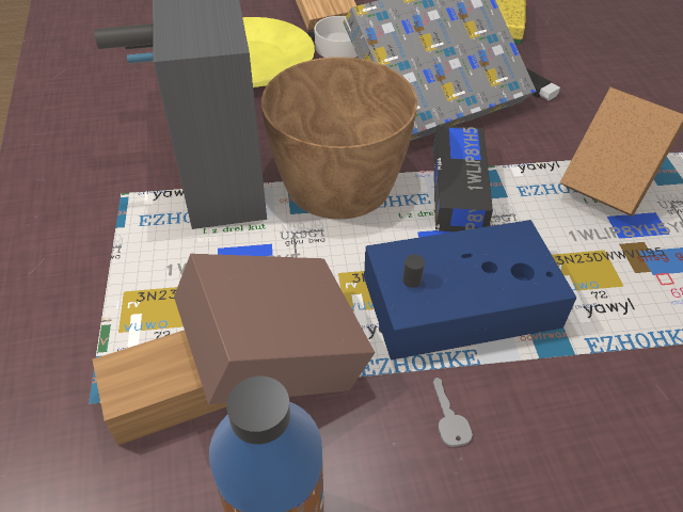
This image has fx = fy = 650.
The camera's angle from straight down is 42°.
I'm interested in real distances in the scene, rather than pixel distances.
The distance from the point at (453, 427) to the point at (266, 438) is 20.6 centimetres.
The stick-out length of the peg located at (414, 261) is 2.2 centimetres.
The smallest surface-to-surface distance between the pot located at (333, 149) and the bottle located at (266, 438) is 24.0 centimetres.
